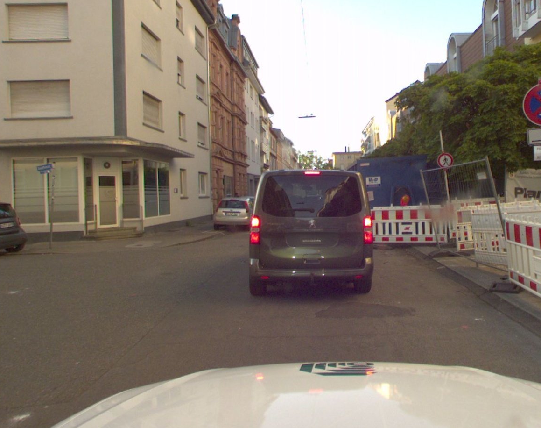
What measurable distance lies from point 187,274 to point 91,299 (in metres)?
1.90

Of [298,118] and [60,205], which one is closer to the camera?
[60,205]

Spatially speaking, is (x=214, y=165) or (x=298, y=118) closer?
(x=214, y=165)

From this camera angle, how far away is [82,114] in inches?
664

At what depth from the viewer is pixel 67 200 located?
1712 centimetres

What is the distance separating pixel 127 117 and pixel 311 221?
12661mm

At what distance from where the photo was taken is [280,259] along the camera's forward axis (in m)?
6.49

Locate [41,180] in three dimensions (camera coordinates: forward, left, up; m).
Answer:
(17.26, 7.96, 1.23)

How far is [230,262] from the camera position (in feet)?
33.9

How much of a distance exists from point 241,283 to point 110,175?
11915 mm

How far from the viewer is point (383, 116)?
66.0 m

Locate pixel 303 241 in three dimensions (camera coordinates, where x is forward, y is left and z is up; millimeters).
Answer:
(6441, -501, -376)

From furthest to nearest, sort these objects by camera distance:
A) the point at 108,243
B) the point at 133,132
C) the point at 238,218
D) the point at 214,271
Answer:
the point at 238,218, the point at 133,132, the point at 108,243, the point at 214,271

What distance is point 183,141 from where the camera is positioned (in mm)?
23597

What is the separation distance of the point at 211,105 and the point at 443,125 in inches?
781

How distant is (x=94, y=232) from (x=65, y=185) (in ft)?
6.34

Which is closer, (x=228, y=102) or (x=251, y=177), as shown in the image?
(x=228, y=102)

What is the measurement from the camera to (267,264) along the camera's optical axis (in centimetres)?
655

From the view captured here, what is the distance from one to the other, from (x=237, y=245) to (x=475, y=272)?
7823mm

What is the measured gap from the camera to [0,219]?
13796mm

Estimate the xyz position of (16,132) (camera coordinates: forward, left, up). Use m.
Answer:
(17.13, 8.73, 2.87)

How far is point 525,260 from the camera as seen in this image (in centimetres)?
564

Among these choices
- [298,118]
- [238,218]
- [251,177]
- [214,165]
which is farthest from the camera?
[251,177]
